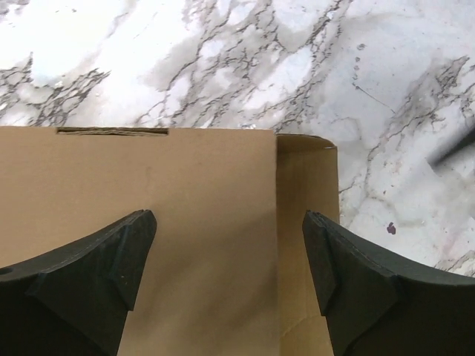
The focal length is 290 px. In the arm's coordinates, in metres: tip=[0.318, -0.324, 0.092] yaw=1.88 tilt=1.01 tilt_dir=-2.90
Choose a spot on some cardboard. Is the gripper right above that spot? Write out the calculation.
Cardboard: pixel (208, 302)
Going straight down, the gripper lands at: (225, 218)
Offset right in the image ≈ -0.009 m
Offset up in the image ≈ -0.045 m
Image right, in the arm's axes = (cos(yaw), sin(yaw)) = (cos(1.88), sin(1.88)) = (-0.304, 0.953)
Image up, in the arm's axes = (-sin(yaw), cos(yaw)) = (-0.953, -0.304)
Move = offset right × image right + offset up × image up = -0.009 × (-0.304, 0.953) + (-0.045) × (-0.953, -0.304) = (0.046, 0.005) m
Target = tip + move = (0.318, -0.324) + (0.046, 0.005) = (0.364, -0.319) m
Length of the move = √(0.046² + 0.005²) = 0.046 m
Lined up (within 0.02 m)? 0.046 ≥ 0.02, so no
